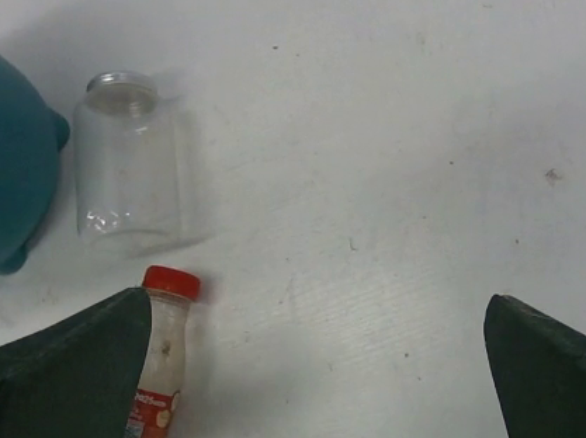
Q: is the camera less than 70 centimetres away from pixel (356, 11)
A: yes
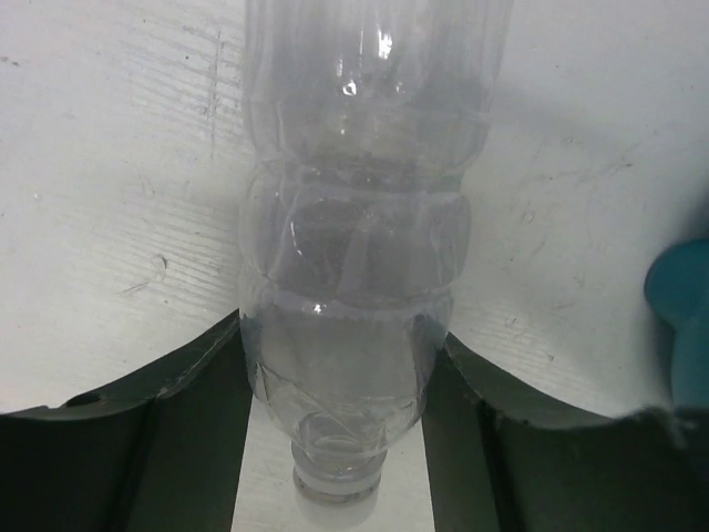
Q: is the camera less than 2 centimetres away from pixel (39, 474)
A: no
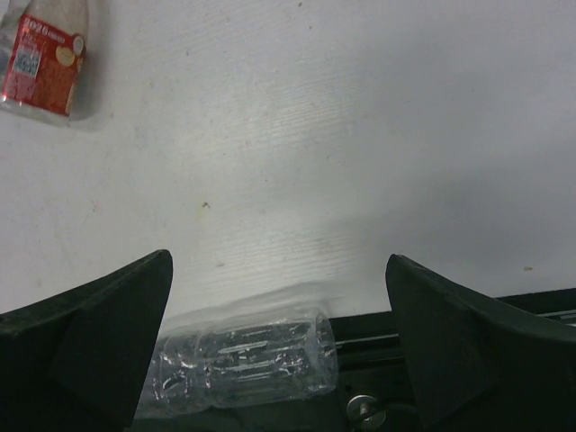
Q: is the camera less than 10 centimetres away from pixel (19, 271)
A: no
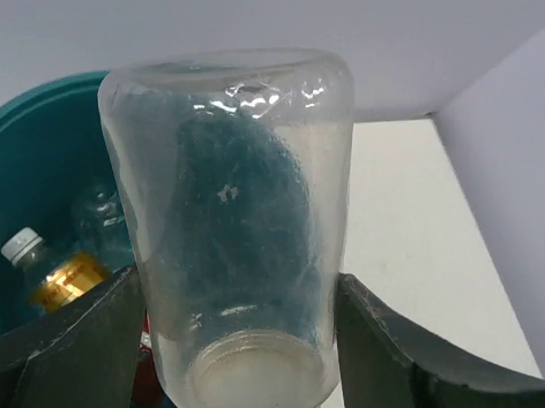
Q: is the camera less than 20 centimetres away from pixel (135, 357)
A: yes
